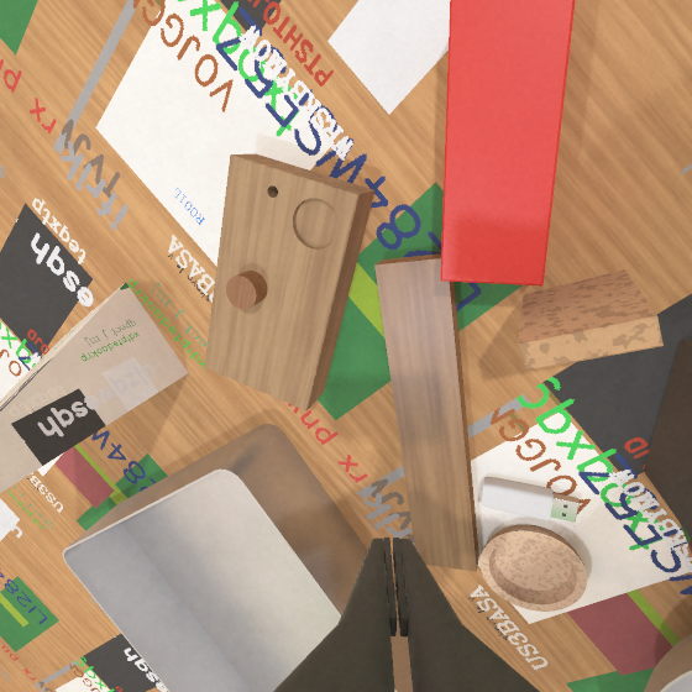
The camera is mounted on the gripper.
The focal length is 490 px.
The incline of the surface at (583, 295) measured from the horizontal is 90 degrees.
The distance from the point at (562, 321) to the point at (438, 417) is 9.2 cm.
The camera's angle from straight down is 29 degrees.
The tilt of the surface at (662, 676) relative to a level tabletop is 80 degrees.
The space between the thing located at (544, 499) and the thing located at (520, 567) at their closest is 0.8 cm.
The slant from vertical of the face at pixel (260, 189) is 90 degrees.
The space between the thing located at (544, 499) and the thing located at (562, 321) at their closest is 9.0 cm.
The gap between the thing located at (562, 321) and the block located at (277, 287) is 8.0 cm.
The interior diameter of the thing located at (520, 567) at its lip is 4.4 cm.
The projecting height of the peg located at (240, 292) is 1.1 cm.
